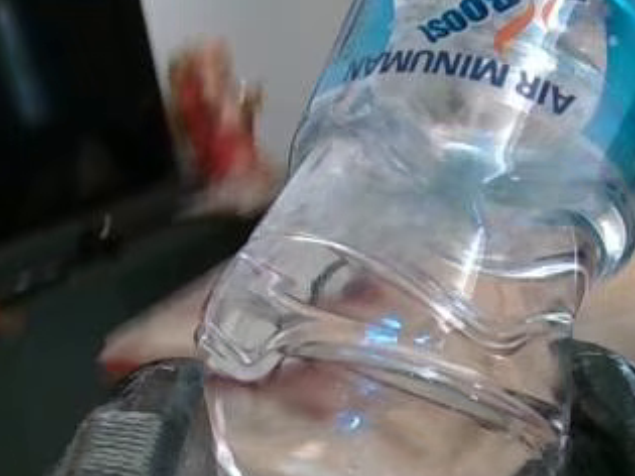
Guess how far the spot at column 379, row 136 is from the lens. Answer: 105 mm or so.
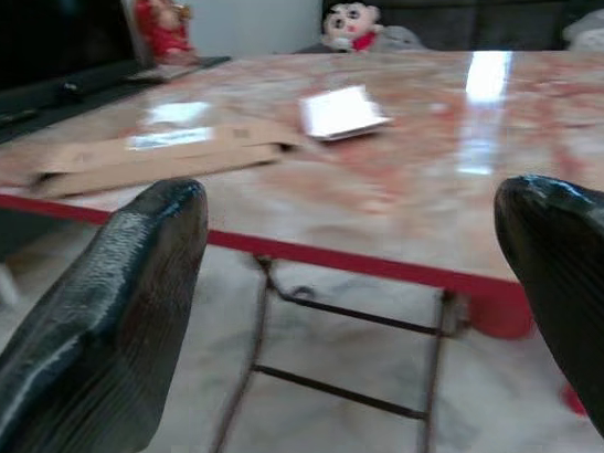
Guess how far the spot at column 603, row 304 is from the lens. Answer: 69 mm or so.
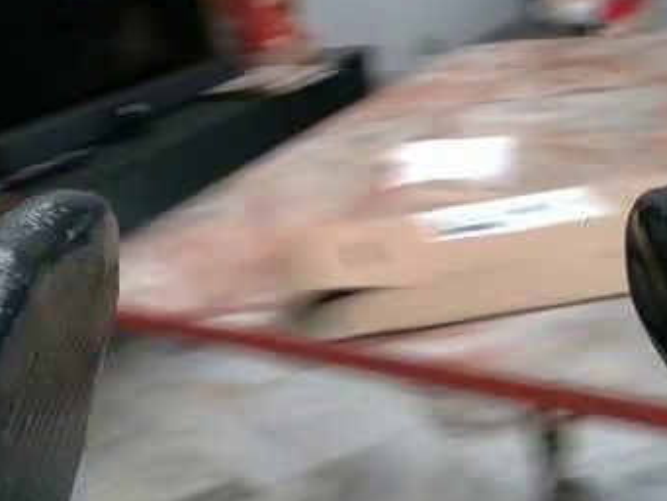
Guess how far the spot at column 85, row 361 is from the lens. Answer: 85 mm or so.
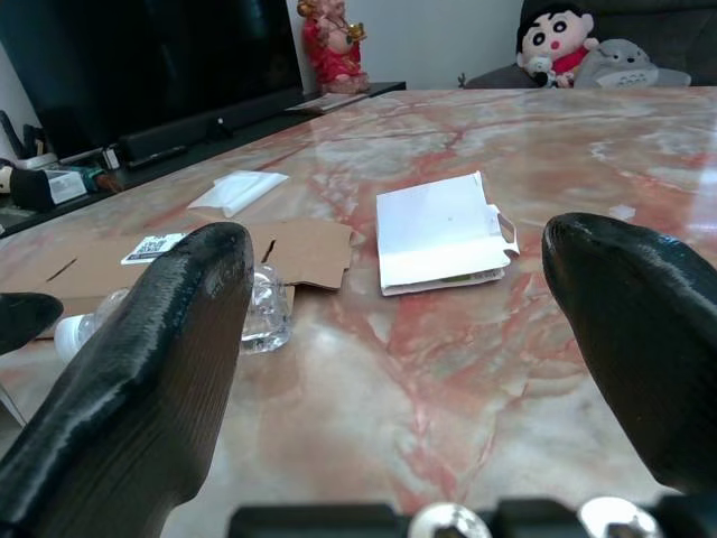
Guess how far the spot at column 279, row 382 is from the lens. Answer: 255 mm or so.
